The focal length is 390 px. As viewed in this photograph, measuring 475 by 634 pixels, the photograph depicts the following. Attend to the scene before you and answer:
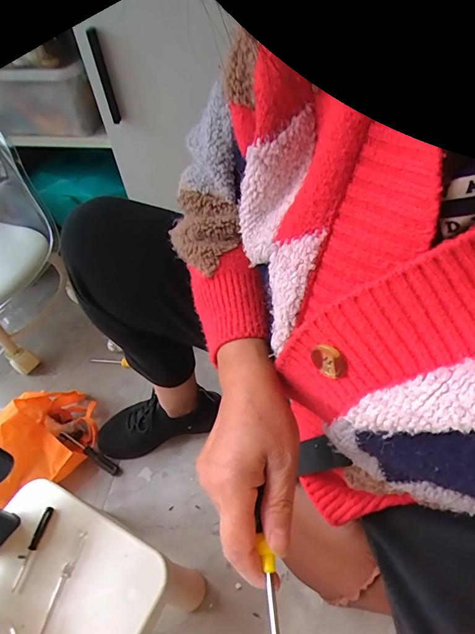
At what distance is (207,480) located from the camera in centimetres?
25.4

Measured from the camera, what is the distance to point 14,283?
76.5 cm

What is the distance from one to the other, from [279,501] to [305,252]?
0.520 feet

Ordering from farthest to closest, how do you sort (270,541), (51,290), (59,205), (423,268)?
(51,290), (59,205), (270,541), (423,268)

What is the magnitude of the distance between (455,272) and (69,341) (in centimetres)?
91.2

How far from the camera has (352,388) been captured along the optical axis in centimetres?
24.0

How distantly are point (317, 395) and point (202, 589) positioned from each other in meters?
0.513

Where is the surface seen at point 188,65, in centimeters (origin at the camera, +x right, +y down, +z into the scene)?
(-9.5, -49.3, 76.2)

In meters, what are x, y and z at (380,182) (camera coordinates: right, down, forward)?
(0.077, -0.072, 0.210)

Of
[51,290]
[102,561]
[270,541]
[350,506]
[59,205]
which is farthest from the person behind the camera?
[51,290]

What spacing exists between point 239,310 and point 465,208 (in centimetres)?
17.7

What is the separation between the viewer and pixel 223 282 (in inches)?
13.12

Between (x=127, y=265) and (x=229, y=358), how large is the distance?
25.3cm

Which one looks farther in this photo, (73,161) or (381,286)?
(73,161)

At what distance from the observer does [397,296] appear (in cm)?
20.8

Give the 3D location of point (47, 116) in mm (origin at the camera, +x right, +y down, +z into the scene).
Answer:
(-368, -389, 753)

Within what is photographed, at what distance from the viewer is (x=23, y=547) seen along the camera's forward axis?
1.522 feet

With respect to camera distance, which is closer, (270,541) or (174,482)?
(270,541)

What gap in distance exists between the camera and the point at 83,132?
2.593 ft

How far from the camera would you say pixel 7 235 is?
851mm

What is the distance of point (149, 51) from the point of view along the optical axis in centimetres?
70.1

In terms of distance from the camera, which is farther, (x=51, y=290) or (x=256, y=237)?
(x=51, y=290)

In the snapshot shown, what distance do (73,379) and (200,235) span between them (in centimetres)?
65.1
